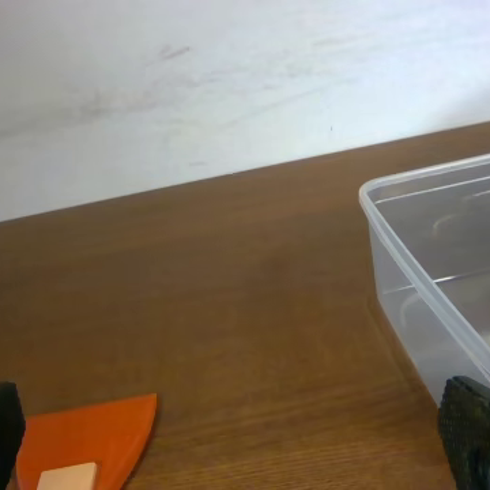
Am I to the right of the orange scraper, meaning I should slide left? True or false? True
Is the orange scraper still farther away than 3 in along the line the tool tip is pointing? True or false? True
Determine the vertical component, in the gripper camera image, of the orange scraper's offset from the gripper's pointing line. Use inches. 6.4 in down
